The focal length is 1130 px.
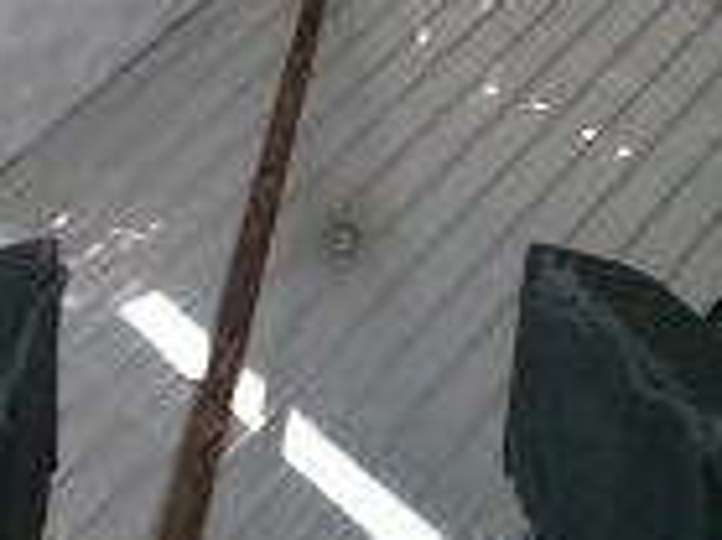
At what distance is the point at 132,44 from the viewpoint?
0.269 m

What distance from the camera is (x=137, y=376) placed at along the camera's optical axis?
227mm

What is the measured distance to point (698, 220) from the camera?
0.815 ft

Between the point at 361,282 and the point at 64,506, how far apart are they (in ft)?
0.248

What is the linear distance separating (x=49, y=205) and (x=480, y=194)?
0.313 ft

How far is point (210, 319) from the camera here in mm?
233

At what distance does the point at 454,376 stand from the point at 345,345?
2.2 centimetres

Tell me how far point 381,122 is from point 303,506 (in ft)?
0.305

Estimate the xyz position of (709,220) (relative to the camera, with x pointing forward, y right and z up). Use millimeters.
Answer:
(248, 70, 10)

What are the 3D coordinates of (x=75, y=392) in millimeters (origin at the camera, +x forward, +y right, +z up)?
(225, -58, -25)

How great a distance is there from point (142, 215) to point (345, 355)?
5.6 centimetres

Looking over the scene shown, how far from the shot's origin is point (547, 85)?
0.269m

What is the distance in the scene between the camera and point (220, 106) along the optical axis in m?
0.263

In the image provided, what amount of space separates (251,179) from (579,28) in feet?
0.288

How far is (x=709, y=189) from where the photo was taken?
0.253 m

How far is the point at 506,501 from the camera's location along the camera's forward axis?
21.4 centimetres

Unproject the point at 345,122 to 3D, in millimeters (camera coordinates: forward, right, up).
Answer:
(261, -4, 34)

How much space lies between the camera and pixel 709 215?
25.0 centimetres
